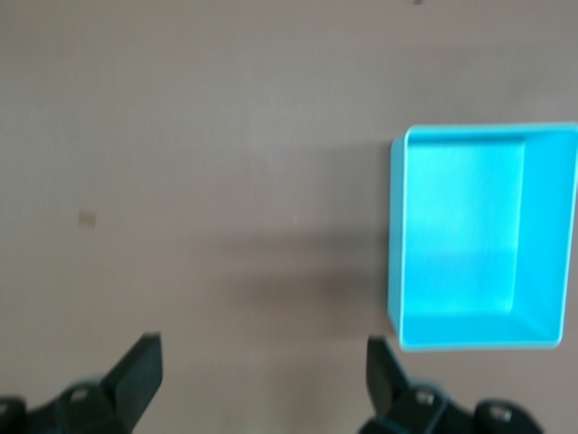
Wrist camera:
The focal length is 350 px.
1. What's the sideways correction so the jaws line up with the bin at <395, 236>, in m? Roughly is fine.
right: 0.18
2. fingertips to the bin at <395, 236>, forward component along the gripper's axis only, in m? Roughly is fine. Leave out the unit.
0.39
